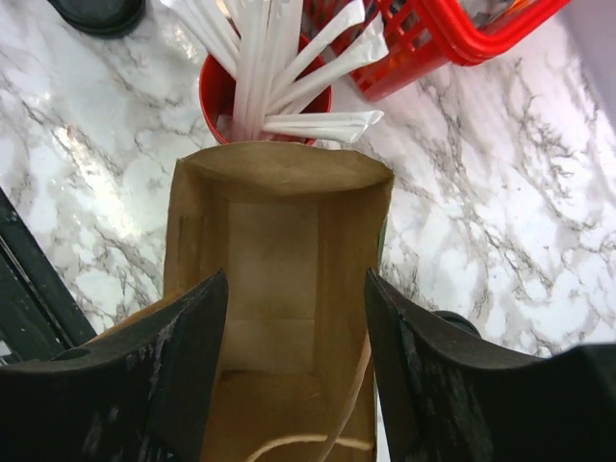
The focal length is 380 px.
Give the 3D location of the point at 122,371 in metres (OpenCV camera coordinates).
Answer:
(-0.033, 0.024, 0.066)

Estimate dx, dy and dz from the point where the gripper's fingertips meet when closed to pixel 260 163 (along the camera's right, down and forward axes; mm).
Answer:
(-18, -53, 34)

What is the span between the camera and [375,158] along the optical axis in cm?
46.6

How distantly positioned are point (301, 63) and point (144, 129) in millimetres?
228

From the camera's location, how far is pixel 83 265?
1.369 feet

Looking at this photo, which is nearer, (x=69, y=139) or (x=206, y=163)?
(x=206, y=163)

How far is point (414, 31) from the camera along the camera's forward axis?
0.906 feet

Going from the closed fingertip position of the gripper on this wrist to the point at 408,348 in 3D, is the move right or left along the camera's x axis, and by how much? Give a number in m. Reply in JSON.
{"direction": "right", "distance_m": 0.028}

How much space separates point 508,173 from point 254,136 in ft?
1.117

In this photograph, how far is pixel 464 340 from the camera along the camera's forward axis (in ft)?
0.273

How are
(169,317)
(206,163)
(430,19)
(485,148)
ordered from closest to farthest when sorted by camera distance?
(169,317) < (206,163) < (430,19) < (485,148)

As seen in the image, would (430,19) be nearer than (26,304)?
Yes

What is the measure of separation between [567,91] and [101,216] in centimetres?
61.2

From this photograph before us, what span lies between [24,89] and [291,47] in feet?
1.035

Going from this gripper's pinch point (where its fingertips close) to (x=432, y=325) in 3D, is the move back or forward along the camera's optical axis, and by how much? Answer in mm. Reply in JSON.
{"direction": "back", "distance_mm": 56}

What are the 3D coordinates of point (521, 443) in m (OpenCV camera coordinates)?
(0.025, 0.025, 0.045)

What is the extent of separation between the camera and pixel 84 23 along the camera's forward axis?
0.376m

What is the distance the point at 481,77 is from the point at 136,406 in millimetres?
540

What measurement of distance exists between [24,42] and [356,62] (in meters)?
0.377

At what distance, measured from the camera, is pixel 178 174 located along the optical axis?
17.6 cm

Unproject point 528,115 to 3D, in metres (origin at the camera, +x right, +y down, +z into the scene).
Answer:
(0.290, -0.157, 0.497)

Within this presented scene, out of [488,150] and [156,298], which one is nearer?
[156,298]

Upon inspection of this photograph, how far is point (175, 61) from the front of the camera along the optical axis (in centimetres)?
42.6

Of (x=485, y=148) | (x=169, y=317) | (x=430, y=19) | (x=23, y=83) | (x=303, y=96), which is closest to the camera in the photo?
(x=169, y=317)

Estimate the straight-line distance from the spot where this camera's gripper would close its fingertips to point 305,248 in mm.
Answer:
298

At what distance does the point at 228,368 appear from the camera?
433mm

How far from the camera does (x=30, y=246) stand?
411 mm
